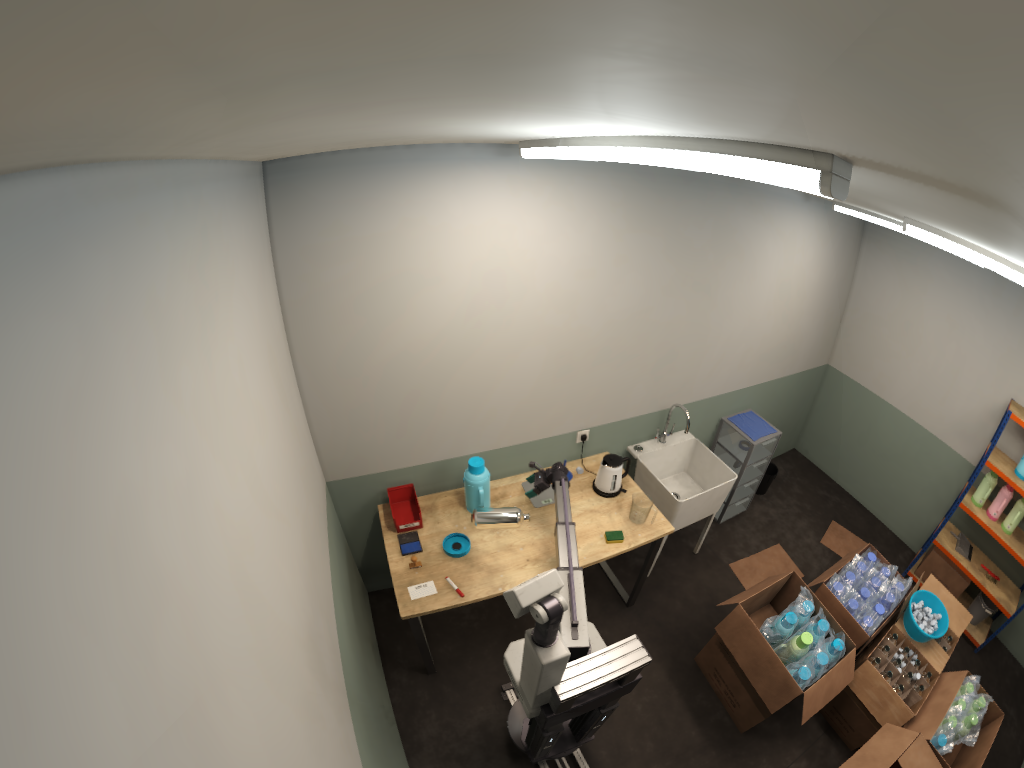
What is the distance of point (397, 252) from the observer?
1.661 metres

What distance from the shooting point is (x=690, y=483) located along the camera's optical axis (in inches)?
113.95

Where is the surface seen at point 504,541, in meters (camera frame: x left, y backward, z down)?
(0.039, -2.061, 0.809)

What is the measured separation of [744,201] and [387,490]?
2.728 metres

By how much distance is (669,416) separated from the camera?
8.936 ft

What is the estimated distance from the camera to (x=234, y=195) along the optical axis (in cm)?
94.7

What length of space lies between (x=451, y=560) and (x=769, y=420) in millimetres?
3206

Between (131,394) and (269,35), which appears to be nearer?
(269,35)

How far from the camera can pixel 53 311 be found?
0.247m

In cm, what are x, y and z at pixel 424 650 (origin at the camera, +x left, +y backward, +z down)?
(47.3, -192.7, 144.0)

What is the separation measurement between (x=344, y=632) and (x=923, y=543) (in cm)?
480.0

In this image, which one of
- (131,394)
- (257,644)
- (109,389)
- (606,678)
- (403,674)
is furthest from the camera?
(403,674)

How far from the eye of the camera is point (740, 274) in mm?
2440

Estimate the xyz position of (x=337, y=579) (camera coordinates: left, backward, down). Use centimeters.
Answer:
(80.5, -168.4, 90.2)

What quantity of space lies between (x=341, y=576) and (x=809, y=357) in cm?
413.3

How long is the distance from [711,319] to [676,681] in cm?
235.7

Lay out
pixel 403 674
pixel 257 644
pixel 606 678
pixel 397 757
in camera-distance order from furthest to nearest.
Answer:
pixel 403 674, pixel 397 757, pixel 606 678, pixel 257 644

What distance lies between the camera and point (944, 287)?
2.141 metres

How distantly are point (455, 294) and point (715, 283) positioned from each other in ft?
5.404

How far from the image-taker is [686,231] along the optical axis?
212.7cm

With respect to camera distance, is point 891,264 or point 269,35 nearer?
point 269,35

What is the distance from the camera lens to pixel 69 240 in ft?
0.873

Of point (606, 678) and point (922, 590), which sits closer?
point (606, 678)
